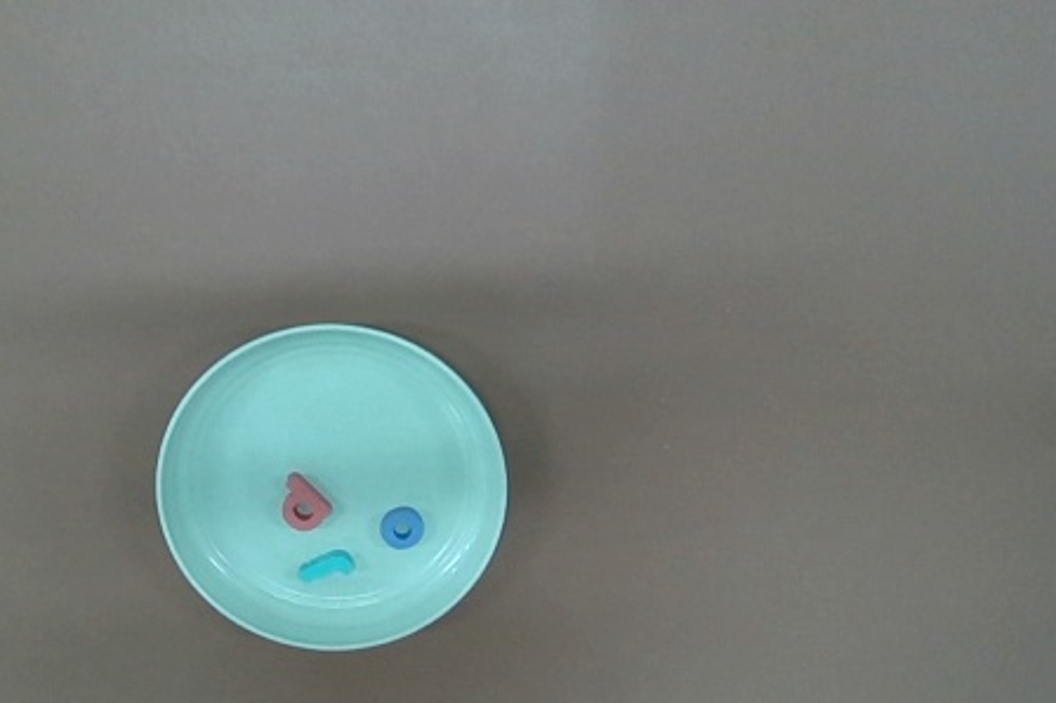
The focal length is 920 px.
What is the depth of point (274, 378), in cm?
51.9
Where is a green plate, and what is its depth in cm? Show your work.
Location: (347, 409)
Endpoints: (159, 488), (505, 488)
Span in the image = 505 - 159 = 346 px
Physical span ≈ 19.7 cm
Depth = focal length * physical span / span in the image = 920 * 19.7 / 346 = 52.4 cm
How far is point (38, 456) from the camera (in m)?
0.536
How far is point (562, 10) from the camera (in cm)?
47.4
